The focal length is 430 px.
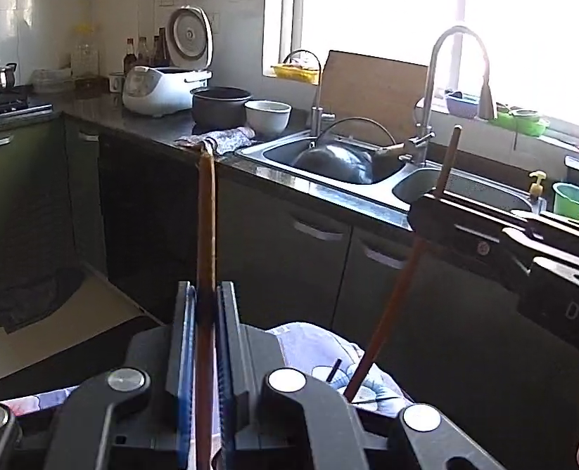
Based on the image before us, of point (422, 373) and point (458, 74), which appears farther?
point (458, 74)

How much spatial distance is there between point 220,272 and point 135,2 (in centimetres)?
144.3

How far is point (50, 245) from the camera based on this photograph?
1718 mm

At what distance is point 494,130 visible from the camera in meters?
1.203

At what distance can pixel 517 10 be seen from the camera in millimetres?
1112

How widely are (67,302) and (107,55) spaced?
129.1 centimetres

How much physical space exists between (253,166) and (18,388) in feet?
3.672

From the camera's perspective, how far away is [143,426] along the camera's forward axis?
0.072 metres

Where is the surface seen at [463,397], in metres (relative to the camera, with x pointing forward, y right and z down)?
(0.891, 0.413, 0.375)

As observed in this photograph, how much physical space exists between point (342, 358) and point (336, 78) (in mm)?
1081

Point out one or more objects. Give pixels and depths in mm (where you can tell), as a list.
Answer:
- brown wooden chopstick (205, 236)
- sink (347, 159): 1186 mm

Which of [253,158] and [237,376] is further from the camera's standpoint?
[253,158]

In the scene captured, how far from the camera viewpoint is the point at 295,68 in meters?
1.537

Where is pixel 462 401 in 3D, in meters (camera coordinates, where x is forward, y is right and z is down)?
(0.897, 0.413, 0.386)

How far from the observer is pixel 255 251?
114.2 centimetres

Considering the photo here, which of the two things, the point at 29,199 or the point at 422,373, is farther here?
the point at 29,199

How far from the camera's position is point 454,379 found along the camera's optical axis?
89.3cm

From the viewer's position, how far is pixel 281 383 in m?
0.085
